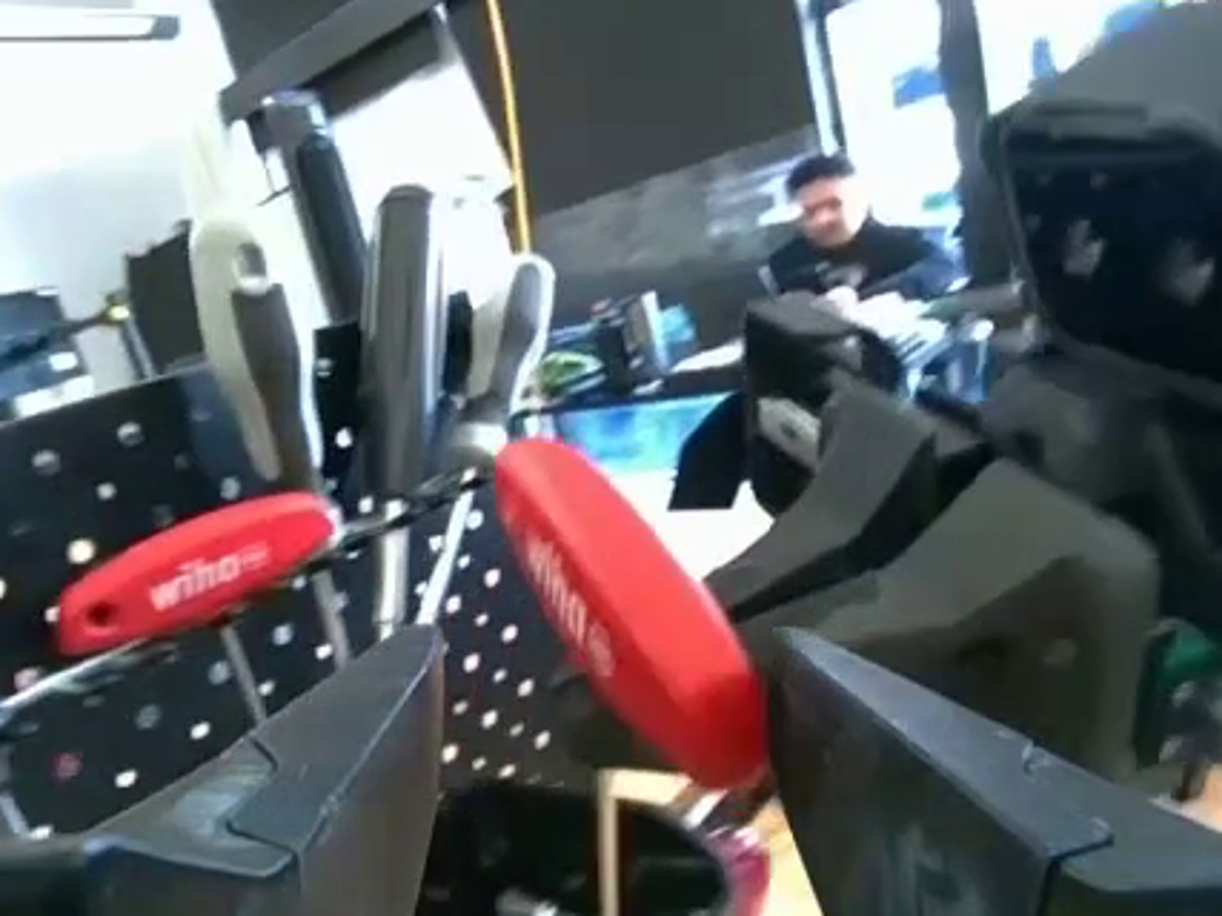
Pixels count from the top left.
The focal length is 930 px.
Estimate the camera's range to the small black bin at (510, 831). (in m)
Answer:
0.336 m
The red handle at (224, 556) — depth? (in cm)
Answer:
24.4 cm
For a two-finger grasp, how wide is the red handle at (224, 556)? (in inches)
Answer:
1.0 in
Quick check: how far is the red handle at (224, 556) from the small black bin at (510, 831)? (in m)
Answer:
0.159 m
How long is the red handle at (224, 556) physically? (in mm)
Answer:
76 mm
